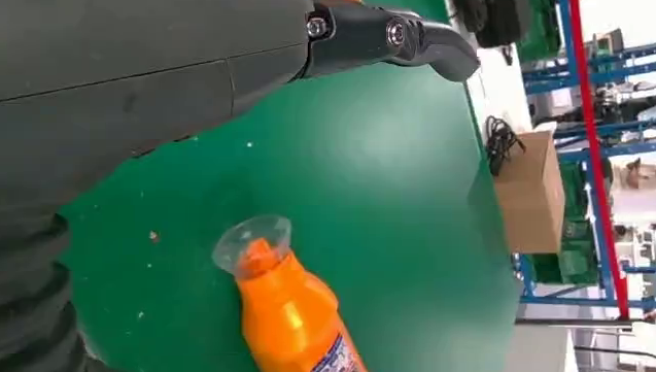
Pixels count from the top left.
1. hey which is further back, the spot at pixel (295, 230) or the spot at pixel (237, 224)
The spot at pixel (295, 230).
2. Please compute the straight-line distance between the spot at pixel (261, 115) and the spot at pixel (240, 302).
17.0 cm.
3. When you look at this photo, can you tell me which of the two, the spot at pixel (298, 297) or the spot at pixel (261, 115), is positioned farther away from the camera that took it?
The spot at pixel (261, 115).
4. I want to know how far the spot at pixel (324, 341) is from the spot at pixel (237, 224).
12.2 cm.
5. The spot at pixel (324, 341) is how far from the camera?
34.9 cm.
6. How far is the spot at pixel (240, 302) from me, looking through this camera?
38.4 cm.
